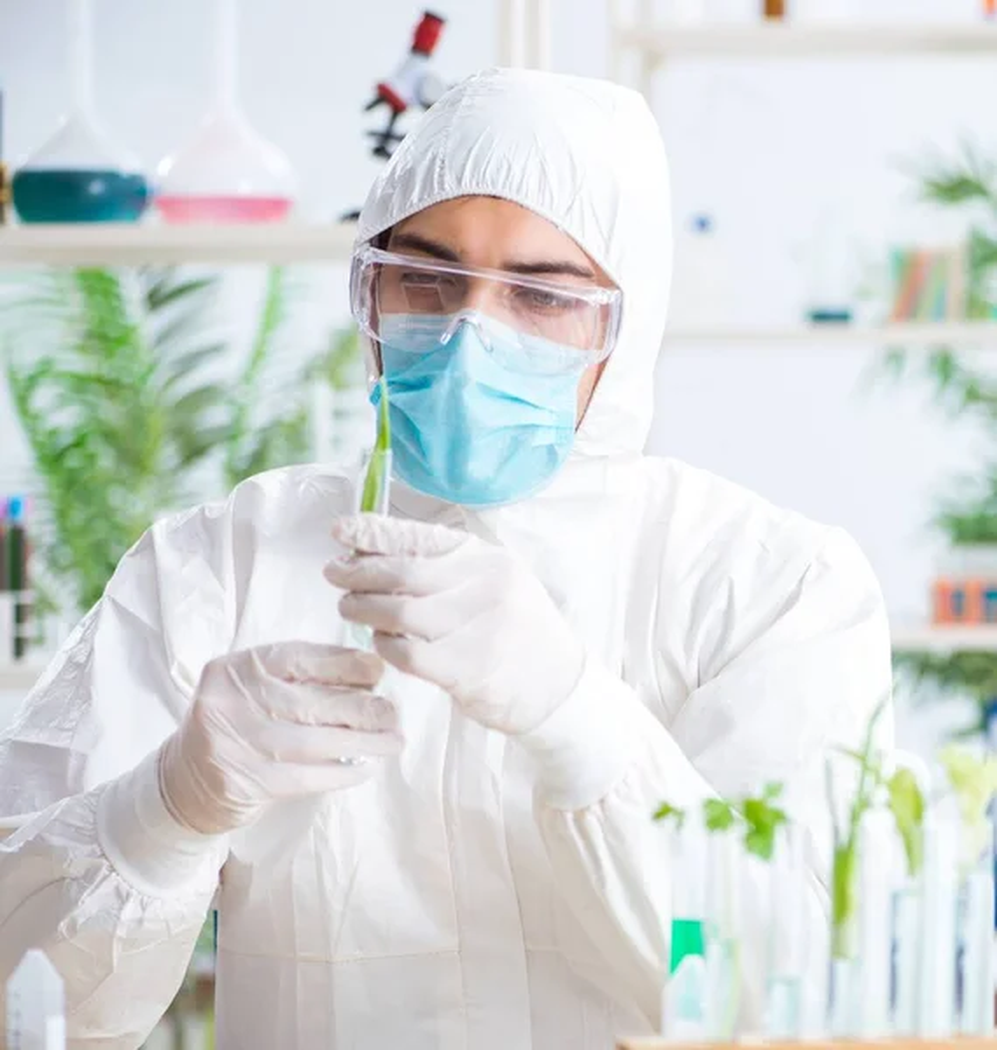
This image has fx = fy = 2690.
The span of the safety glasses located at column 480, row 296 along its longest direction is 0.16 meters.
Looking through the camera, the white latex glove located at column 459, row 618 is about 1.39 meters away.
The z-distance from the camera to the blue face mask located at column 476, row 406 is 1.54 meters.
